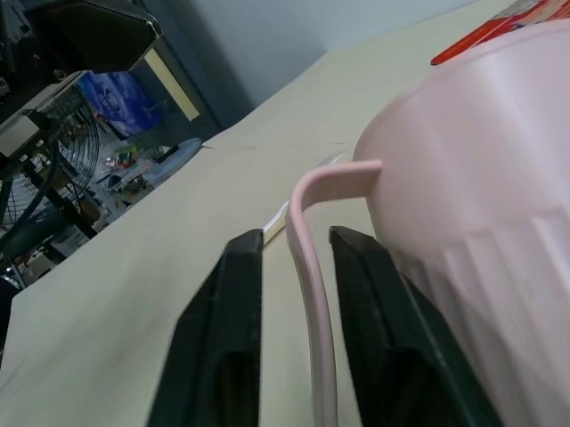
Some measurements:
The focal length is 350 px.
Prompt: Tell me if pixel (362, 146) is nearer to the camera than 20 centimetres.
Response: Yes

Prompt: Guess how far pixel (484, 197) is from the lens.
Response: Approx. 7.5 centimetres

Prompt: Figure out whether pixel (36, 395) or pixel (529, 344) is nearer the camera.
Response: Pixel (529, 344)

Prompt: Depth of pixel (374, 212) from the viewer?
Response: Approx. 9.5 centimetres

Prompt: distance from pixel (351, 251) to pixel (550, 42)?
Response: Approx. 6.3 centimetres

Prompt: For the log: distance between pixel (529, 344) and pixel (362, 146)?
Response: Approx. 6.0 centimetres

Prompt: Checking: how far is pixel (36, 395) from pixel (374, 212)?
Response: Approx. 34.3 centimetres

